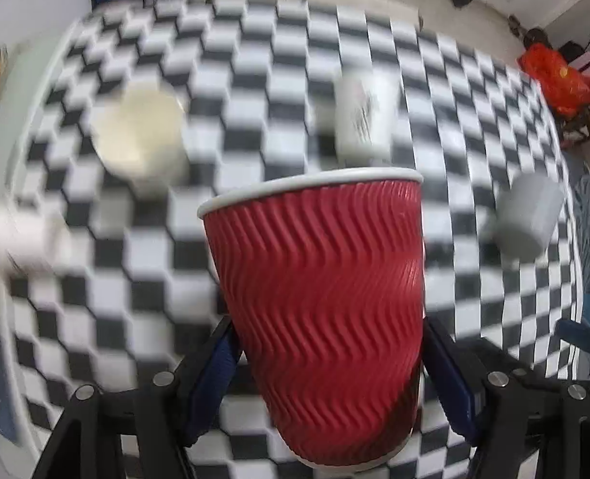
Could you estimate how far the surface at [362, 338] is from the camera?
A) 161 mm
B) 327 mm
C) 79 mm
C
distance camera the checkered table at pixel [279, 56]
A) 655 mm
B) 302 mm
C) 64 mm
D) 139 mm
B
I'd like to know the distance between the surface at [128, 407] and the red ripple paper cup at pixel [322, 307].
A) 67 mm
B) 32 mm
A
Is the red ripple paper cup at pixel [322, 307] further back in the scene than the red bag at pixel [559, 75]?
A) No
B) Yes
A
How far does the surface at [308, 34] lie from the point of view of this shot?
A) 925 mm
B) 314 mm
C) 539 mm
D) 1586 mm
B
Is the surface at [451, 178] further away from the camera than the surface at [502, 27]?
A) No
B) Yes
A
